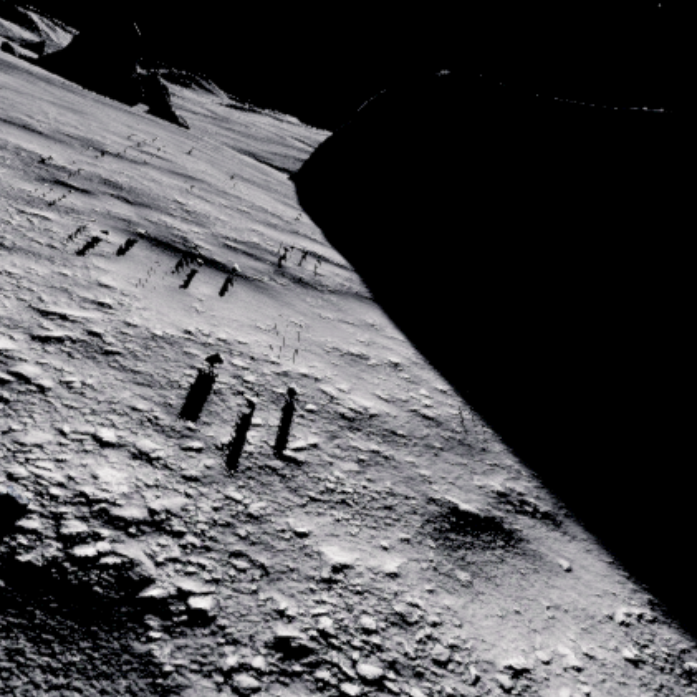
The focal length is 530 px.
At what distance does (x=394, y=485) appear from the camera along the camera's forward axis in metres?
1.84

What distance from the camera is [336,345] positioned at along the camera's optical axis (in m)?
3.10

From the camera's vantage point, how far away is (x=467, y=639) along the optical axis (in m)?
1.27

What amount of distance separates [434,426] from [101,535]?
1.64m

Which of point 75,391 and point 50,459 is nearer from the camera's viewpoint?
point 50,459

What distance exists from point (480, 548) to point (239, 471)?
2.66ft

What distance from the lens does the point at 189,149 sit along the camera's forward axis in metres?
11.1

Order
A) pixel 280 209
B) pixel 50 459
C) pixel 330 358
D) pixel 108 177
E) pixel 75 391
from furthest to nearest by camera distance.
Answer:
1. pixel 280 209
2. pixel 108 177
3. pixel 330 358
4. pixel 75 391
5. pixel 50 459

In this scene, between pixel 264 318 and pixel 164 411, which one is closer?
pixel 164 411

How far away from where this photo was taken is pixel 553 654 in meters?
1.34

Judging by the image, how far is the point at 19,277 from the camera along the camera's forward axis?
232cm

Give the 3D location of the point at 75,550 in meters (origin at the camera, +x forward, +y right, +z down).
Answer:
(1.10, -0.57, 0.42)

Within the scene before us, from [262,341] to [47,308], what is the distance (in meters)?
0.95

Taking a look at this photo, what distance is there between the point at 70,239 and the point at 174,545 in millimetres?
2499

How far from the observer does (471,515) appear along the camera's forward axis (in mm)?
1844

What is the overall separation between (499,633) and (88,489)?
110 cm

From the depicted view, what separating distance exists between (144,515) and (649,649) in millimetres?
1489

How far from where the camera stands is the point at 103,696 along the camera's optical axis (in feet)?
2.79

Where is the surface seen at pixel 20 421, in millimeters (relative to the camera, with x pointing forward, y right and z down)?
(1416, -869, 198)

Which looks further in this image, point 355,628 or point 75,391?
point 75,391

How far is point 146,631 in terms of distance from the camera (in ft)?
3.23

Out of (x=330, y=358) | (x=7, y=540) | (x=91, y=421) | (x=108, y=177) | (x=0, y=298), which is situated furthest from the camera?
(x=108, y=177)

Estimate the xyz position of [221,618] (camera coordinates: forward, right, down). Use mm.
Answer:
(1072, -263, 560)
